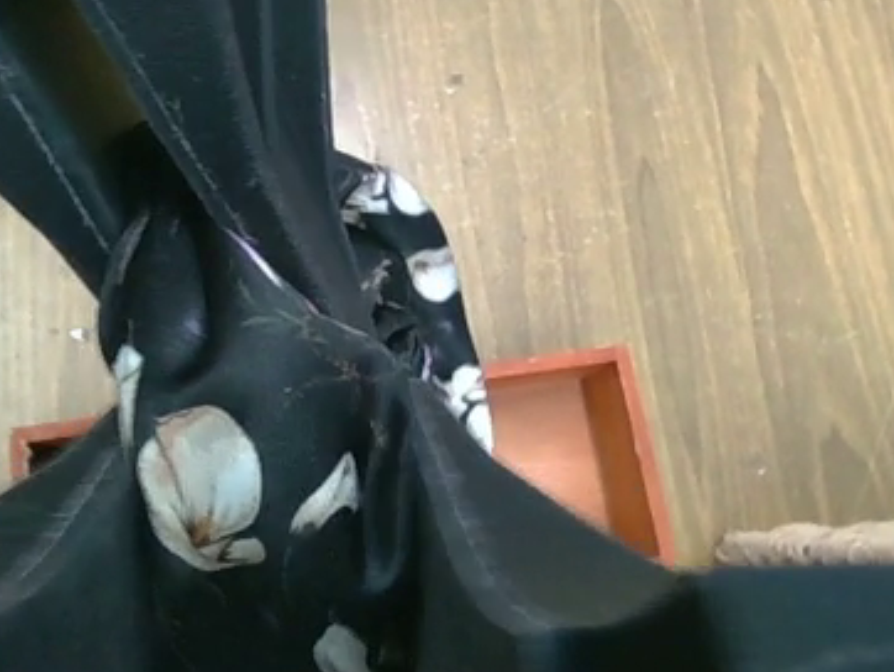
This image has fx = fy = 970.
**Suppose the image is cut in two down the middle and only the left piece is saved. Is the coiled black flower-dotted fabric necktie in the saved piece?**
yes

**To get the coiled black flower-dotted fabric necktie centred in the shot as soon as possible, should the camera turn right or left?**
left

